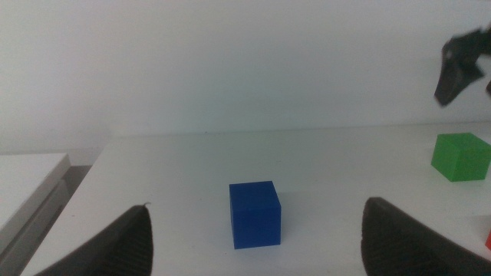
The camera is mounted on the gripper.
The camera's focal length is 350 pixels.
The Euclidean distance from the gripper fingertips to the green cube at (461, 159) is 43.8 centimeters.
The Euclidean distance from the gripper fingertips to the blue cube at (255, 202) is 24.4 centimeters.
